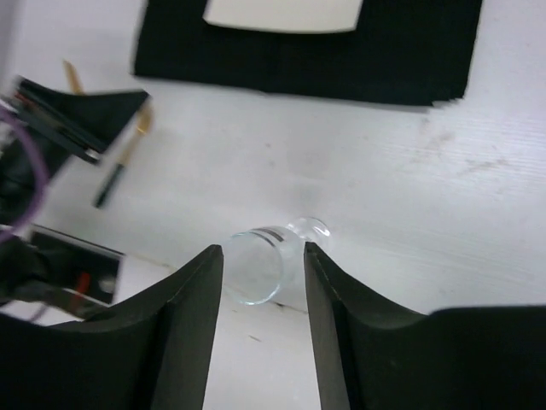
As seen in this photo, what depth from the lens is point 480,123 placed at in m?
0.39

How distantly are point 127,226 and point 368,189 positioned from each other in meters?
0.37

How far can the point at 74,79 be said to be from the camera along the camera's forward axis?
558 mm

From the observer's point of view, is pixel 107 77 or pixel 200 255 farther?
pixel 107 77

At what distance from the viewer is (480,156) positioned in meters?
0.39

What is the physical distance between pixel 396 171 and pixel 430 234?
0.09 meters

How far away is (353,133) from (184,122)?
0.807ft

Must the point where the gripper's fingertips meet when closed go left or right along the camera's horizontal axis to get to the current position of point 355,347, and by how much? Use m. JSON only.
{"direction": "right", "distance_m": 0.017}

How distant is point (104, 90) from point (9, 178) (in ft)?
0.87

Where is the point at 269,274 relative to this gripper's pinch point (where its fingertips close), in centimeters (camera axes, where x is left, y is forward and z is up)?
(-0.1, 8.4, -2.7)

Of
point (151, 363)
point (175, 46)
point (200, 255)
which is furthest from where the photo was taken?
point (175, 46)

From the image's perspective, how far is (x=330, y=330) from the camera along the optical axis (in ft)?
0.24

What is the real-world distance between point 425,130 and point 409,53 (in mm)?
93

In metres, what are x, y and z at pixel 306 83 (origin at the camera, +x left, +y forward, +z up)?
(-0.041, 0.435, 0.160)

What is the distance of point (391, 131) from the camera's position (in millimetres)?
420

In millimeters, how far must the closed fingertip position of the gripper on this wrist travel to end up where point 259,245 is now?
91

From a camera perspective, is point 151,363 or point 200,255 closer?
point 151,363

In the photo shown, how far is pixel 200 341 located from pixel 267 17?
452 mm

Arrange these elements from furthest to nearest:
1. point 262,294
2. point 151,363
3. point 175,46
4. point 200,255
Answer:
point 175,46
point 262,294
point 200,255
point 151,363

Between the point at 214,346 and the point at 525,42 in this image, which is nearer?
the point at 525,42

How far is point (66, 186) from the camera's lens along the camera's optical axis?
56.0cm

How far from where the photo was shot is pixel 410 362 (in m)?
0.04

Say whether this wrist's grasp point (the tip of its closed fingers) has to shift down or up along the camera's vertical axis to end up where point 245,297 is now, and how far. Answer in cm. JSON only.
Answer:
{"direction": "down", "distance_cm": 4.4}

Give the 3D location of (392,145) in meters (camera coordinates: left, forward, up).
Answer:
(-0.147, 0.419, 0.077)

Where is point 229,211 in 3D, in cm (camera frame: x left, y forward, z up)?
(6.3, 47.8, -0.5)

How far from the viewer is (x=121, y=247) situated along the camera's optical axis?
1.731 ft

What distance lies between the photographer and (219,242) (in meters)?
0.48
